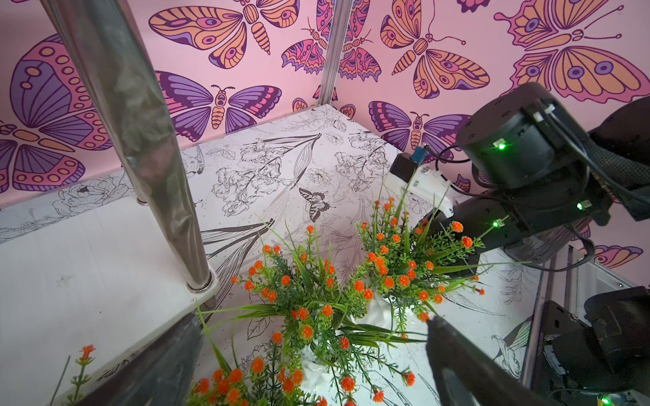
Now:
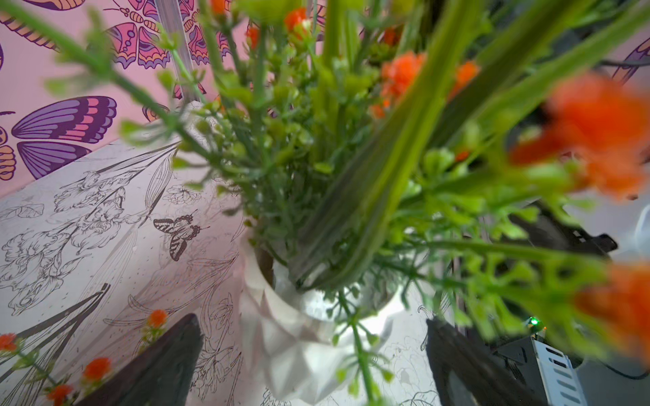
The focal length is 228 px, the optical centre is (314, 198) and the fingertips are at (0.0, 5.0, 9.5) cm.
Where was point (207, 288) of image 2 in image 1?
[332, 248]
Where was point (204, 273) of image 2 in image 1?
[331, 238]
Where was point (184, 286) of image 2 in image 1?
[318, 240]
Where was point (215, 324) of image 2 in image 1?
[337, 274]
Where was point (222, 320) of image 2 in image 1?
[342, 273]
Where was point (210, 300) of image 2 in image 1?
[335, 257]
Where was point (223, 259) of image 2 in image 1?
[344, 234]
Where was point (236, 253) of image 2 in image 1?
[353, 233]
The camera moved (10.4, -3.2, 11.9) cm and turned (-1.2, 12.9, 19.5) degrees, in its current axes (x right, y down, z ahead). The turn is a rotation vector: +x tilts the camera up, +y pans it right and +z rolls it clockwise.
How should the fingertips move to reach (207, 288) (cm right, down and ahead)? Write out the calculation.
Same point in image 1: (332, 248)
Lens distortion: small
With the camera's turn undone = (332, 248) rotated by (1.2, -12.9, -19.5) degrees = (296, 243)
Shift in x = 296 − 207 = 89 px
Pixels from centre = 296 − 314 = -18 px
Depth = (focal length × move right − pixels from centre × move ahead) / shift = (228 × 10.4 − (-18) × 11.9) / 89 = (2371.2 − (-214.2)) / 89 = 2585.4 / 89 = 29.0 cm
Right of the camera ≈ -13.6 cm
Down from the camera ≈ 10.7 cm
From the fingertips = (right, down, depth) − fingertips = (-13.6, 10.7, 29.0) − (0.0, 5.0, 9.5) = (-13.6, 5.7, 19.5) cm
Is that point where the fingertips would close? no
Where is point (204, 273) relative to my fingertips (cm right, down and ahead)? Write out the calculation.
Same point in image 1: (331, 238)
Lens distortion: small
With the camera's turn undone = (331, 238) rotated by (1.2, -12.9, -19.5) degrees = (292, 234)
Shift in x = 292 − 204 = 88 px
Pixels from centre = 292 − 314 = -22 px
Depth = (focal length × move right − pixels from centre × move ahead) / shift = (228 × 10.4 − (-22) × 11.9) / 88 = (2371.2 − (-261.8)) / 88 = 2633 / 88 = 29.9 cm
Right of the camera ≈ -14.3 cm
Down from the camera ≈ 9.2 cm
From the fingertips = (right, down, depth) − fingertips = (-14.3, 9.2, 29.9) − (0.0, 5.0, 9.5) = (-14.3, 4.2, 20.4) cm
Is that point where the fingertips would close? no
